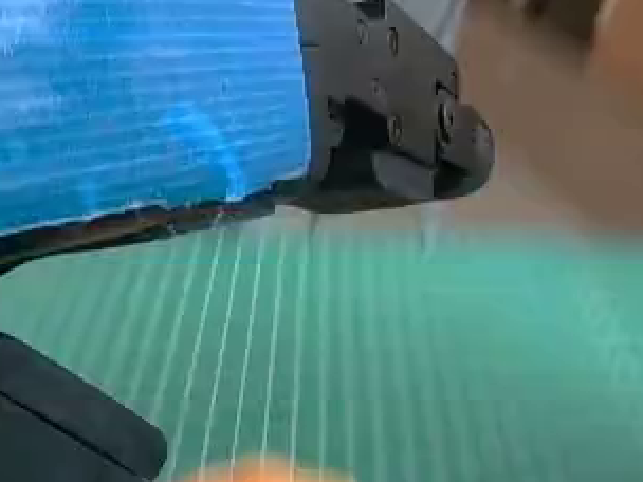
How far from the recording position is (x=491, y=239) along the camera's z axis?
39.0 cm

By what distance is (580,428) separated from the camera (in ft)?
0.929

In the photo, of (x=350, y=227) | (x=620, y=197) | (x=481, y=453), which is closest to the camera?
(x=481, y=453)

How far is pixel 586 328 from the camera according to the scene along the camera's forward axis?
1.100ft

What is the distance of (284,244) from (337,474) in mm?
142

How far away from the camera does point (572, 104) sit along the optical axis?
8.051 ft

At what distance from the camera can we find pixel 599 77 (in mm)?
2665

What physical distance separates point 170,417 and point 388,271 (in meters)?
0.128

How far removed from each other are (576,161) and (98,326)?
195.5 cm

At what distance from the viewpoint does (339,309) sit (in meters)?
0.336

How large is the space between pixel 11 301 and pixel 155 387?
79 millimetres

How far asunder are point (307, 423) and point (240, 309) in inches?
2.79

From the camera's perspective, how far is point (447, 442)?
273 mm

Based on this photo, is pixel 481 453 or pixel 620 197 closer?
pixel 481 453

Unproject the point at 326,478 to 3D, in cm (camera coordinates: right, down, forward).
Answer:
(0.2, 7.5, 25.4)

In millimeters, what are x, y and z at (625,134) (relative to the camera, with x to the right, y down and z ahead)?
(817, -284, 2278)

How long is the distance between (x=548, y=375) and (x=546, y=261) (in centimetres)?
8.3

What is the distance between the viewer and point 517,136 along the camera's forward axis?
2250 mm

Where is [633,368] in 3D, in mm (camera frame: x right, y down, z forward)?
(120, 49, 315)

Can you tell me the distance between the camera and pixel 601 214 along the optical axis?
1.884 m

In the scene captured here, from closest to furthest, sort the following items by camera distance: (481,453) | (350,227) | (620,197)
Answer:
(481,453) < (350,227) < (620,197)
